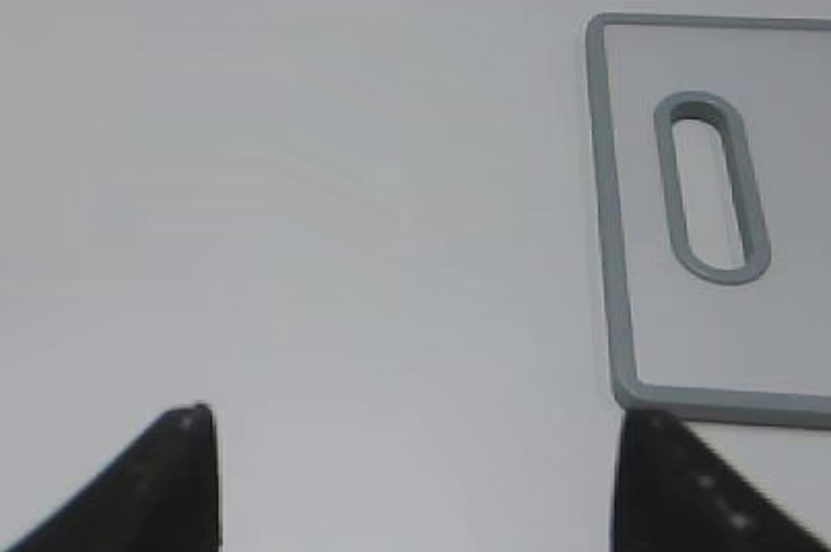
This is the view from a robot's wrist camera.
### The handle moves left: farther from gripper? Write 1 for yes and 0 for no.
0

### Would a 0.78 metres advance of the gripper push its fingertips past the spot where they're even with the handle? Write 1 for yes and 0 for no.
1

